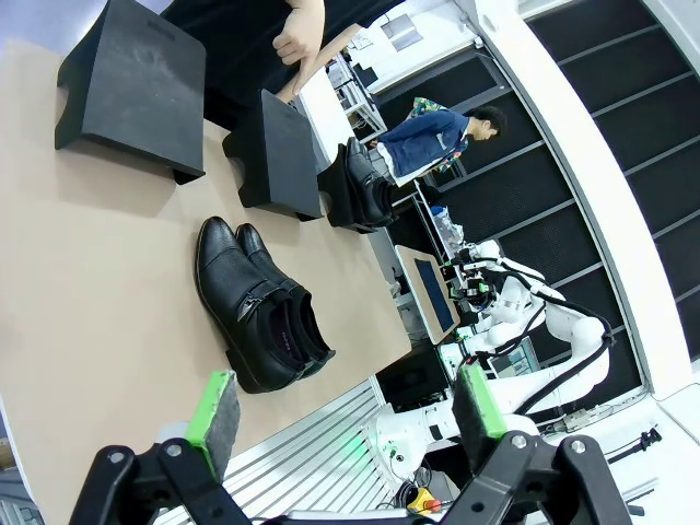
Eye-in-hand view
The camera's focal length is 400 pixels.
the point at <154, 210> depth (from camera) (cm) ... 51
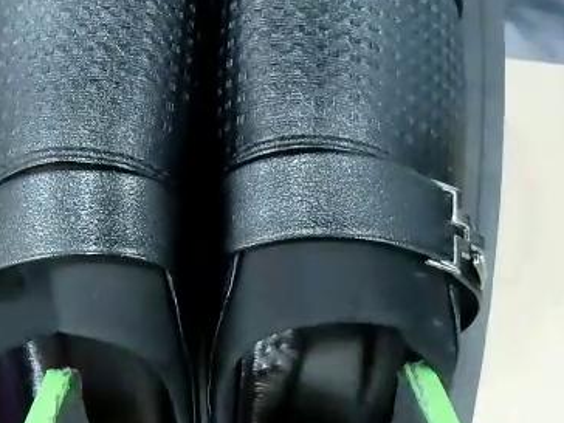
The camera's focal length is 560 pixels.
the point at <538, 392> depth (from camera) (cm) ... 31
